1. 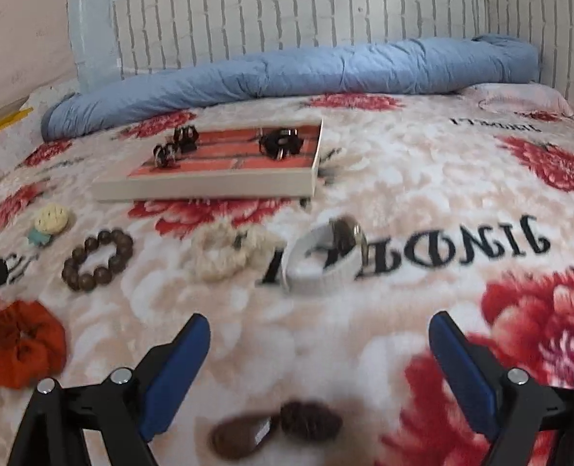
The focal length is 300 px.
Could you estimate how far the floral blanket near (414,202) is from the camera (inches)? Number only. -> 11.7
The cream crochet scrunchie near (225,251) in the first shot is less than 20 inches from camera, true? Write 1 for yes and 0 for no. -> 1
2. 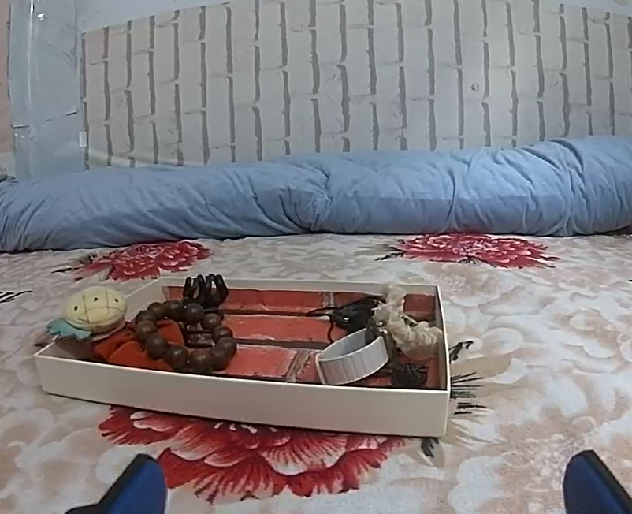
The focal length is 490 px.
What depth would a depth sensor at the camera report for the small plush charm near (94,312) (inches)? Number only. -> 15.1
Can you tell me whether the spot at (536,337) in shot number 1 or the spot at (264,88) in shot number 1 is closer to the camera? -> spot at (536,337) in shot number 1
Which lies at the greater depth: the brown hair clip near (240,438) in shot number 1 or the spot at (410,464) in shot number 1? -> brown hair clip near (240,438) in shot number 1
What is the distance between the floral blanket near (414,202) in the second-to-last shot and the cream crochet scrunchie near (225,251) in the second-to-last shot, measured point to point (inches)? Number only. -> 7.9
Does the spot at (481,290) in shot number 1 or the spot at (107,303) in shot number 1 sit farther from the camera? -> spot at (107,303) in shot number 1
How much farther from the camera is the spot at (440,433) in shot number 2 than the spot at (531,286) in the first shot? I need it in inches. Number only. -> 4.6
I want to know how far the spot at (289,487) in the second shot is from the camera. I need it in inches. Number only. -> 10.0
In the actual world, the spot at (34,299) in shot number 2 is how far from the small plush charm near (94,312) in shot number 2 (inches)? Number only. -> 13.4
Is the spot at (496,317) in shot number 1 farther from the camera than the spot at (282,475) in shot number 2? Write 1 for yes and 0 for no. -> 0
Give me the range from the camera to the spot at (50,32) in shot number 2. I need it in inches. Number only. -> 51.6
